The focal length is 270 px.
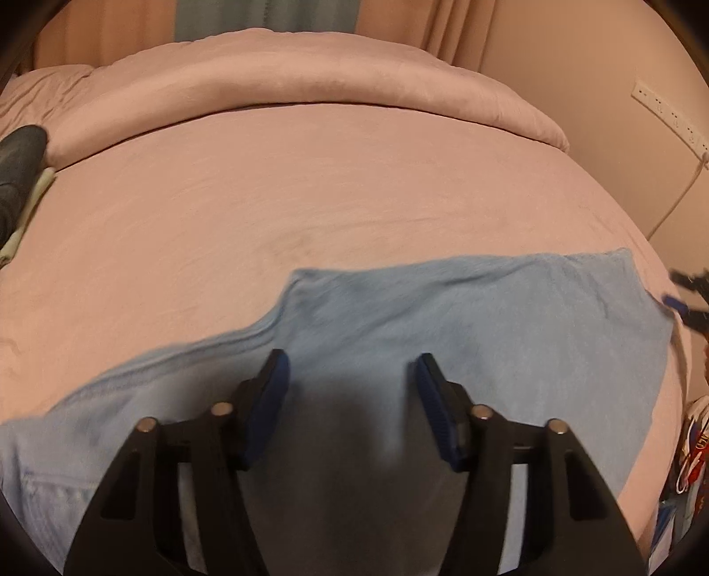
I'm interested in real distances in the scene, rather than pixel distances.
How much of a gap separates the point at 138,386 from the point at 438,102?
0.467m

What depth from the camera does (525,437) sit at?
6.5cm

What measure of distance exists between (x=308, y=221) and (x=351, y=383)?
96 mm

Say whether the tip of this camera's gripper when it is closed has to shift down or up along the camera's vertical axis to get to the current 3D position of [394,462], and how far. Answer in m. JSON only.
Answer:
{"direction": "down", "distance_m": 0.037}

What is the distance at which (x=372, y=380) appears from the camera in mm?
115

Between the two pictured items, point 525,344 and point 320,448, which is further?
point 525,344

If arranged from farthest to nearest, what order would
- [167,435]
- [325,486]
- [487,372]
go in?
[487,372], [325,486], [167,435]

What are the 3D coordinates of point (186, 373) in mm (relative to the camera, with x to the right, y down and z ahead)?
(-73, 36, 99)

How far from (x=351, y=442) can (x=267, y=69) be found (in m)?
0.365

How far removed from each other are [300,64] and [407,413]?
14.49 inches

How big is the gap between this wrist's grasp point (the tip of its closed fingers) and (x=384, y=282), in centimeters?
4.3

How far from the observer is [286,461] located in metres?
0.092

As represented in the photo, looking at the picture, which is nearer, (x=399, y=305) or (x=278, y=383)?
(x=278, y=383)

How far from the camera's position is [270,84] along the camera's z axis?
0.804ft

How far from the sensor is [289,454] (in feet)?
0.306

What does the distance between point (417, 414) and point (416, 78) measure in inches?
15.98

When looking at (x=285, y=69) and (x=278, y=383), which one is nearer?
(x=278, y=383)

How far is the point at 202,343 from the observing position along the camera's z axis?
0.346 feet

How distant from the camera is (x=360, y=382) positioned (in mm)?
113

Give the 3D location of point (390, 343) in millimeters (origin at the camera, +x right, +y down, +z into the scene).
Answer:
(17, 24, 125)

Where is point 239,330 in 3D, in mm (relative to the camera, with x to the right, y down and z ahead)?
(-50, 17, 112)

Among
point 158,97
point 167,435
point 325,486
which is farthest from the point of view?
point 158,97

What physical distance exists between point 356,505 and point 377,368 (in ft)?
0.205

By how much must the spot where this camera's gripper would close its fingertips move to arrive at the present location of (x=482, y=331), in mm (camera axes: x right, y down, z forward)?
(70, -13, 4)

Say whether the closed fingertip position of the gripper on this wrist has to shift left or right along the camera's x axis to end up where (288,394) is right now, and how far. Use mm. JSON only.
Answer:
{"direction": "left", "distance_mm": 27}

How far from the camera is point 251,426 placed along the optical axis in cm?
7.2

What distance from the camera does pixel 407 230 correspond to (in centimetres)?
16.8
